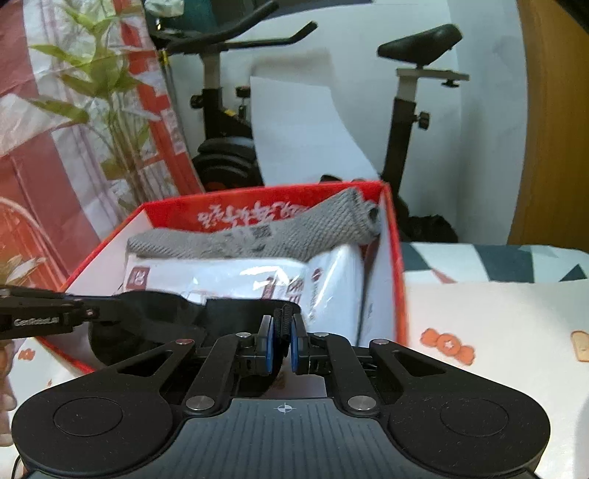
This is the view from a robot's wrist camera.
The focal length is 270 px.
the spot at pixel [85, 136] depth: 45.9cm
less depth (the spot at pixel [172, 226] vs the spot at pixel [440, 303]): the spot at pixel [440, 303]
depth at the spot at pixel [249, 277]: 24.3cm
Euclidean the spot at pixel [249, 277]–the spot at pixel [371, 292]: 10.6cm
estimated depth of the spot at pixel [371, 292]: 19.9cm
depth at the spot at pixel [395, 304]: 13.8cm
